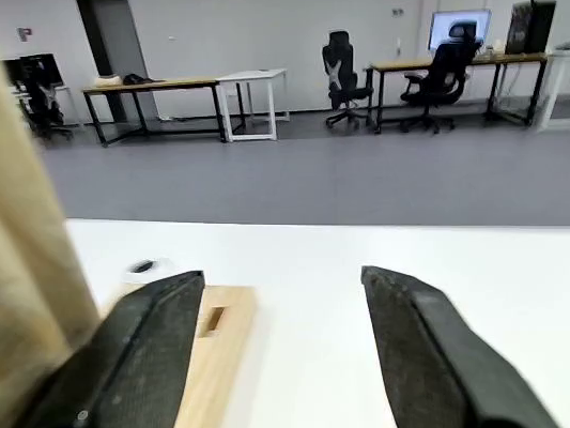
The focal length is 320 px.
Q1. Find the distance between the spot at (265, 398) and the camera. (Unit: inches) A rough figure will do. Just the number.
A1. 9

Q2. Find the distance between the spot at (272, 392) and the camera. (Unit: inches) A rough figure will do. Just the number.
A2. 9

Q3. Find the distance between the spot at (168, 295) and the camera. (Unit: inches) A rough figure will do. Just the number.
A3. 3

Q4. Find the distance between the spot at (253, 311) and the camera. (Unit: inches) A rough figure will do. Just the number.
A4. 12

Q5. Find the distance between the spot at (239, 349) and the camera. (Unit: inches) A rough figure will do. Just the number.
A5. 11

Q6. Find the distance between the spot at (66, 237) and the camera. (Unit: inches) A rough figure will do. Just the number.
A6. 3

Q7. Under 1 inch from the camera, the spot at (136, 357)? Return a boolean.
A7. false

